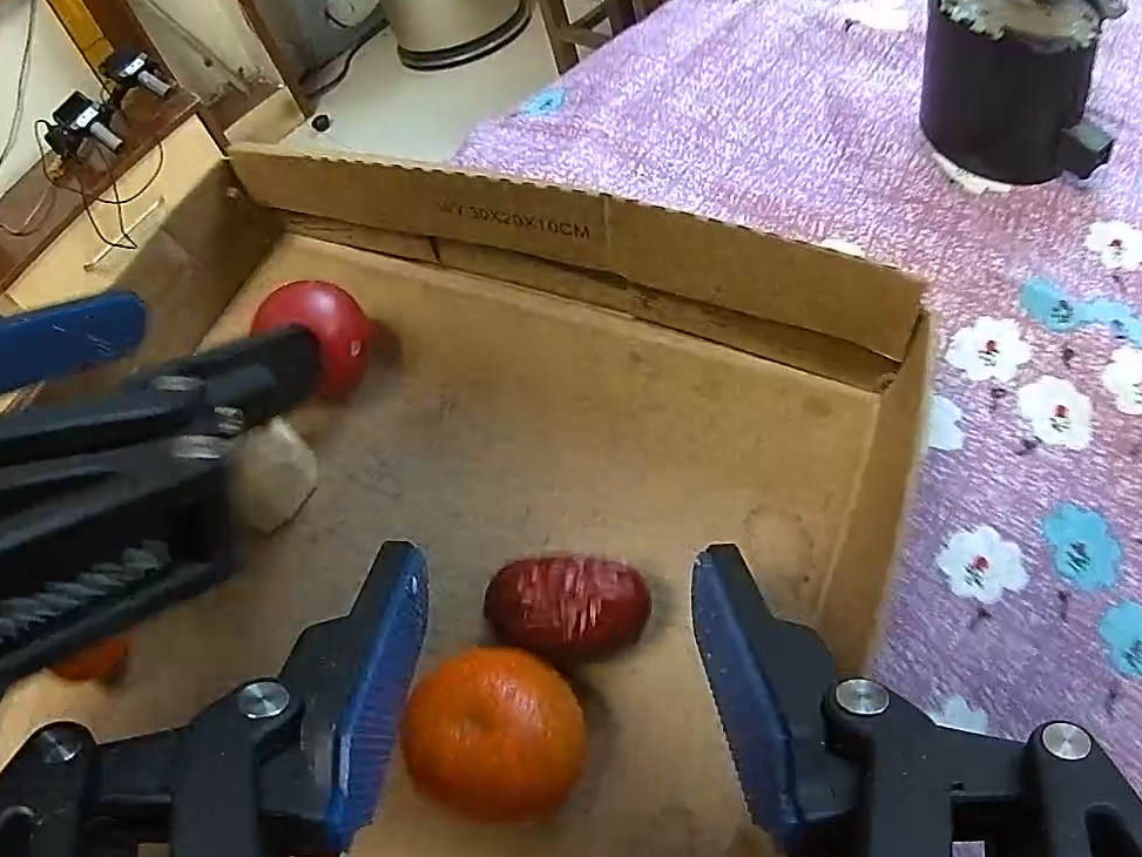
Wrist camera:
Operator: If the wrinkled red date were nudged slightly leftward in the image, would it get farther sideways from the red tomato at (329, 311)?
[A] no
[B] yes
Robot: A
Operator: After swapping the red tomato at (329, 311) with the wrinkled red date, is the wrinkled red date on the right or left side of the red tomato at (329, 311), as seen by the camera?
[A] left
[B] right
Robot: A
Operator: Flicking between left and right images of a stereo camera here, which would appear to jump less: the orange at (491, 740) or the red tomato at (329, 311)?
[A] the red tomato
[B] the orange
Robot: A
